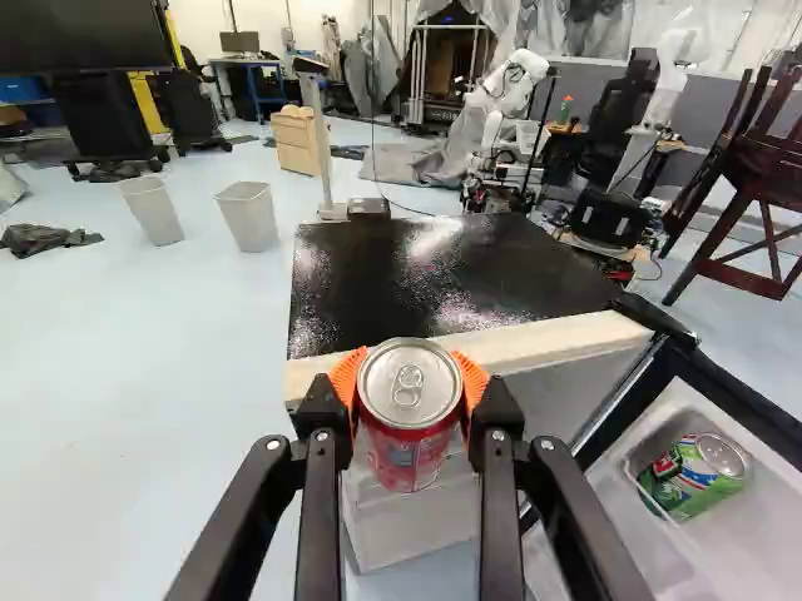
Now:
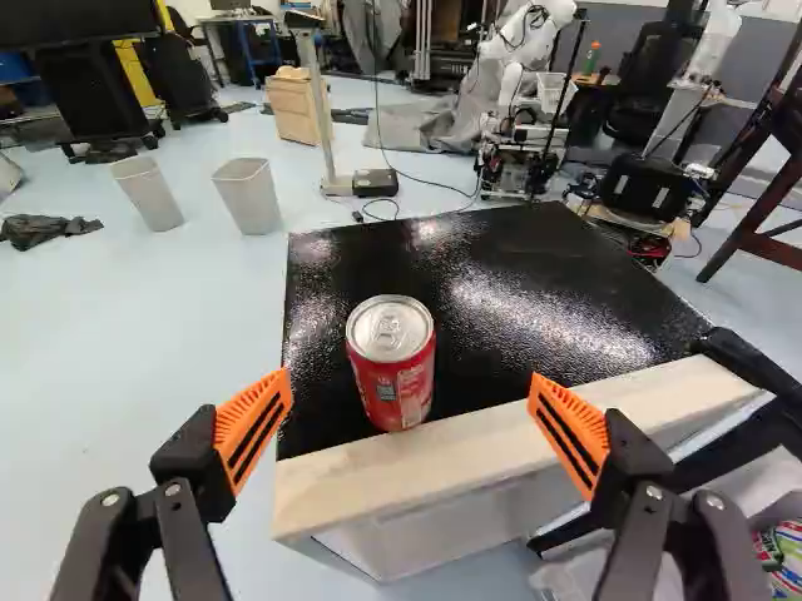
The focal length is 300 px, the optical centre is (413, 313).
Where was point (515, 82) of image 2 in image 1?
[496, 127]
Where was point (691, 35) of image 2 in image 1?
[648, 90]
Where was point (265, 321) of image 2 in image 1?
[257, 329]
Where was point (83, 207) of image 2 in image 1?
[82, 221]
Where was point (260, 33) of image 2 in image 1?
[266, 75]
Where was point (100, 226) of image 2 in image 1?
[101, 238]
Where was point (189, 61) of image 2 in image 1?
[199, 96]
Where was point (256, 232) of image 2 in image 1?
[254, 249]
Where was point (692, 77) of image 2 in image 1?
[647, 124]
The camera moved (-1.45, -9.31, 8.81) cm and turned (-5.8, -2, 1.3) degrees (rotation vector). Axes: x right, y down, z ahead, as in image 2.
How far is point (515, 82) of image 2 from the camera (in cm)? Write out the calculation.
In image 1: (496, 127)
Lens distortion: small
Corrected for the turn = (496, 127) rotated by (5.8, 2, -1.3) degrees = (509, 77)
Parallax in x = 509 − 515 = -6 px, too small to triangulate
Estimated depth ≈ 190.1 cm
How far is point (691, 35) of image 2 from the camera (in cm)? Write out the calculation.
In image 1: (648, 90)
Lens distortion: too large to triangulate
Estimated depth ≈ 151.2 cm
